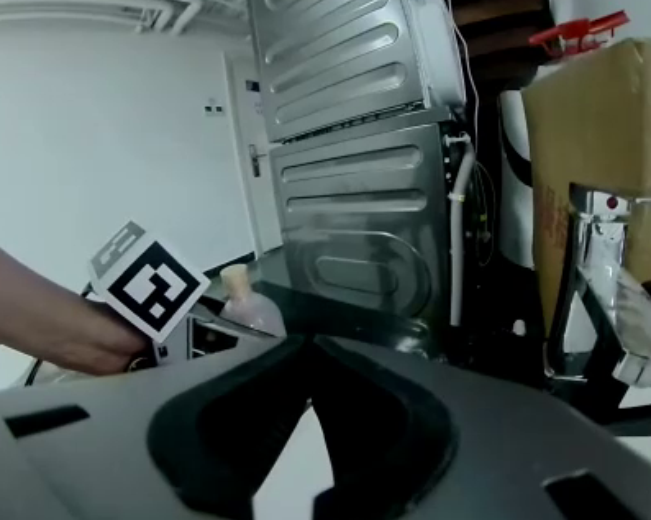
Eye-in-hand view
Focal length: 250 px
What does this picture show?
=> A gripper's view of a room with stacked metal-backed appliances, a cardboard box, a bottle with a tan top, and a person's arm beside a black-and-white square marker.
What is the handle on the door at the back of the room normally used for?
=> Opening and closing the door
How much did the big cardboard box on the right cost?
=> Can't tell from the photo
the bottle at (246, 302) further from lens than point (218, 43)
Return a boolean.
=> False
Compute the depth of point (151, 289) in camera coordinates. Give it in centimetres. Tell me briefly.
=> The z-distance from the camera to point (151, 289) is 15.9 cm.
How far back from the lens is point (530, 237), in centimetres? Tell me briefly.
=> From where the picture was taken, point (530, 237) is about 85.8 cm away.
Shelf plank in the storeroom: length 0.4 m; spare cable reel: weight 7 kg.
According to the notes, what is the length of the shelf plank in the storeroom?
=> 0.4 m
